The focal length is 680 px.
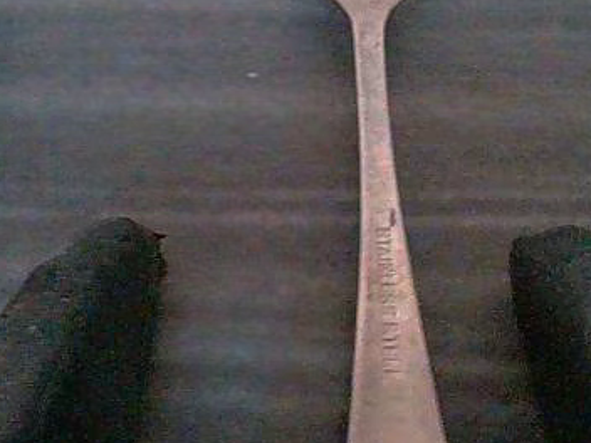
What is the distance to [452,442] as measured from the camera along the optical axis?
0.280 feet

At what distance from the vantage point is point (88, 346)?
73 mm

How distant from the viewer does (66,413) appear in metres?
0.07

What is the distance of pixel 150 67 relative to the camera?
0.12m

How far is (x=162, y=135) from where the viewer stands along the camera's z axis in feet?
0.37

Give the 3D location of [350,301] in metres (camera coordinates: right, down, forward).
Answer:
(0.008, 0.011, 0.097)

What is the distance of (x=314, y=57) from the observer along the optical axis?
0.12m

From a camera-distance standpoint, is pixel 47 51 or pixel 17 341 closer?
pixel 17 341

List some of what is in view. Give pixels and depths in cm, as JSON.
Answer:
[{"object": "fork", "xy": [378, 242], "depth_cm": 10.0}]

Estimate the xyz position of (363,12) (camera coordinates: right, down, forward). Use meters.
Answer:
(0.013, -0.039, 0.125)

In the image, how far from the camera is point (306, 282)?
0.10 metres

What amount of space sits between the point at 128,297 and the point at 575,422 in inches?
2.19

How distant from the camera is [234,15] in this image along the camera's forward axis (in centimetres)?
12.9

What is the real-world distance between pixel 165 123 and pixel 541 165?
6.4cm

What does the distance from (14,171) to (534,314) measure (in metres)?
0.08

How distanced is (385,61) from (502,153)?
2.8 centimetres

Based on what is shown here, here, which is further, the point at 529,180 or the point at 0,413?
the point at 529,180

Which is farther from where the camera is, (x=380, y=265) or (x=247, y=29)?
(x=247, y=29)
